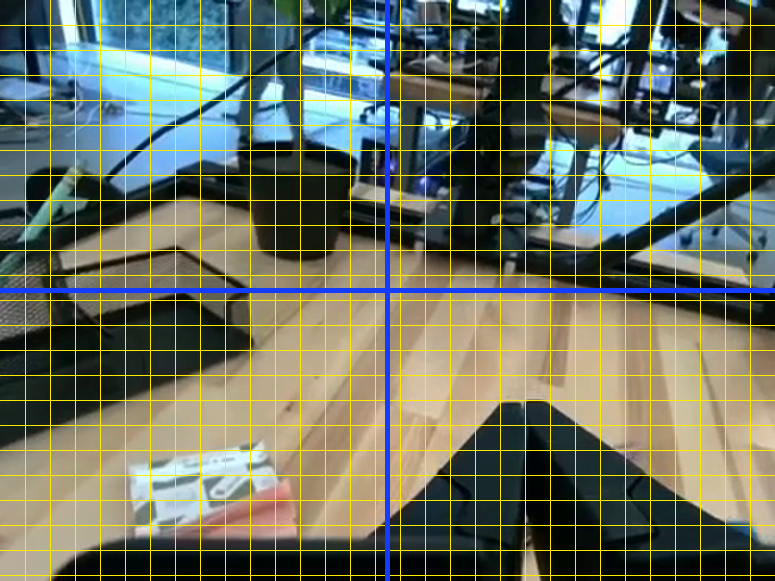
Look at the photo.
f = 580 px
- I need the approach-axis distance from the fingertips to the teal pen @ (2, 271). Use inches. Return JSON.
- {"result_in": 9.5}
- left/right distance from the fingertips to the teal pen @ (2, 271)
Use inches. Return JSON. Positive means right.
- {"right_in": -11.7}
